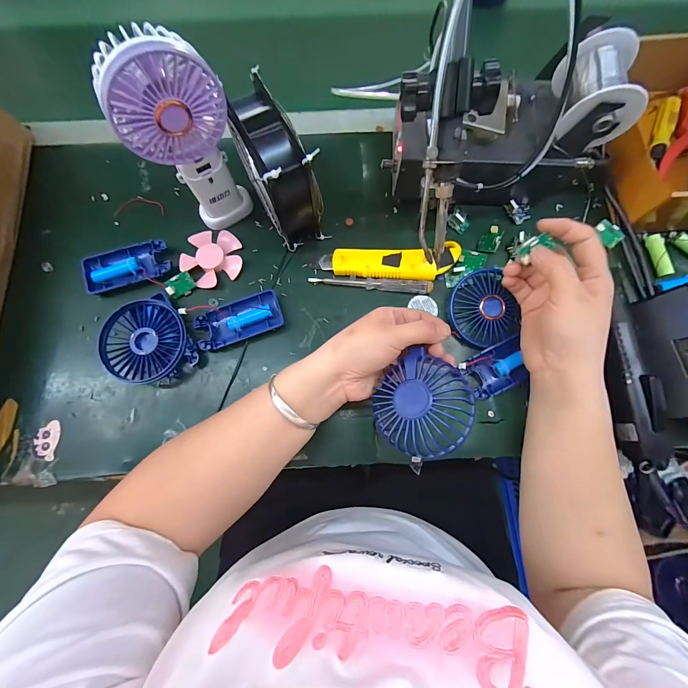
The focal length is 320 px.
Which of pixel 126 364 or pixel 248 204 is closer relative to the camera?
pixel 126 364

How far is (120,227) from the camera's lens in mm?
391

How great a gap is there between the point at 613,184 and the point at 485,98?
25.1cm

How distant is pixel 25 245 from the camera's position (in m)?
0.38

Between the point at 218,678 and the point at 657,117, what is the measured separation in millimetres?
689

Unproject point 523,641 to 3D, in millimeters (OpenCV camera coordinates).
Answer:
(107, 178, 193)

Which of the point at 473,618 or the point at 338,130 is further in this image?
the point at 338,130

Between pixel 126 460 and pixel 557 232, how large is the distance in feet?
1.54

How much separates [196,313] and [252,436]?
0.16 meters

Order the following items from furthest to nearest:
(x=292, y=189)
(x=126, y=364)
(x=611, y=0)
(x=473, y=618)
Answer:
1. (x=611, y=0)
2. (x=126, y=364)
3. (x=292, y=189)
4. (x=473, y=618)

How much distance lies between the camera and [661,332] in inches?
12.50

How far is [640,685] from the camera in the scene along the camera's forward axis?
0.19 metres

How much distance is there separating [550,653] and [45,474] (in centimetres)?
44.9

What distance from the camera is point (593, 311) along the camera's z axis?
256mm

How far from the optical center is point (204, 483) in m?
0.28

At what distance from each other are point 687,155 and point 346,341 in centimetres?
50.1

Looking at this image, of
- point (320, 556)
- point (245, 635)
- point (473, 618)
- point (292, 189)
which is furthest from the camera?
point (292, 189)

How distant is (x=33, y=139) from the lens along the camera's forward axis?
413 millimetres

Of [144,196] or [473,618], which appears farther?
[144,196]

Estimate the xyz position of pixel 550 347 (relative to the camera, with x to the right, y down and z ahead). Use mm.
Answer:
(177, 2, 273)

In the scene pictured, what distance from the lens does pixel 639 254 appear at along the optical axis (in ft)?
1.19

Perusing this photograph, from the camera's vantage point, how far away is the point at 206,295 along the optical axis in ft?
1.23

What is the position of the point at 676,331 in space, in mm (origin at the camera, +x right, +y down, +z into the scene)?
(319, -12, 304)
